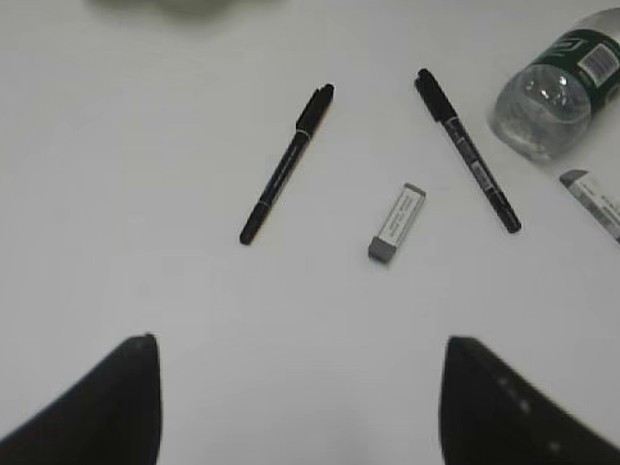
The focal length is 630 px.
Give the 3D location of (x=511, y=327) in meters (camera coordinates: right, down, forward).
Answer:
(0.120, 0.056, 0.383)

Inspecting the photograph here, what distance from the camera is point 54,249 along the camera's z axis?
14.45 inches

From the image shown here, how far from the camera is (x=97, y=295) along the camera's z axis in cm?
35.7

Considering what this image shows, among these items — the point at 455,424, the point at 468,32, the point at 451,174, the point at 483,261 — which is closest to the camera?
the point at 455,424

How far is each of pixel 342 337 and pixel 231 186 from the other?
0.396ft

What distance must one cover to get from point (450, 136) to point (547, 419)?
377 millimetres

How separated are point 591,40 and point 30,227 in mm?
384

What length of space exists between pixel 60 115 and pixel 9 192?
0.07m

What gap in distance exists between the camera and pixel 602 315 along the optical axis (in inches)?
15.57

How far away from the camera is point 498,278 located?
0.40 meters

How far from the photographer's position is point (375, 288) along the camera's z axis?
0.38 m

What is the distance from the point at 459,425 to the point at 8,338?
0.973ft

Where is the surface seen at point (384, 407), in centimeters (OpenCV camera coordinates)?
(4.0, 9.5, 34.8)

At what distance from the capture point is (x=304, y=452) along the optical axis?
33.1cm

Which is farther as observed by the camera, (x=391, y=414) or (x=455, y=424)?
(x=391, y=414)

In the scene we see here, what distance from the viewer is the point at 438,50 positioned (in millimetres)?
492

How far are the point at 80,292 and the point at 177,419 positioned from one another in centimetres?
9.2

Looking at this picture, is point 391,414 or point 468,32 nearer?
point 391,414

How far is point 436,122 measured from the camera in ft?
1.49

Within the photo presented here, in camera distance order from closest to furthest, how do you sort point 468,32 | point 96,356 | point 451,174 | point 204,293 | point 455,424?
point 455,424 → point 96,356 → point 204,293 → point 451,174 → point 468,32

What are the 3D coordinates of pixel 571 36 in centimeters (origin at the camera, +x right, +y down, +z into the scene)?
(18.1, -13.6, 44.4)

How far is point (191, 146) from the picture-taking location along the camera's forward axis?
0.42 metres

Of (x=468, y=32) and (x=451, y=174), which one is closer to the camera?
(x=451, y=174)
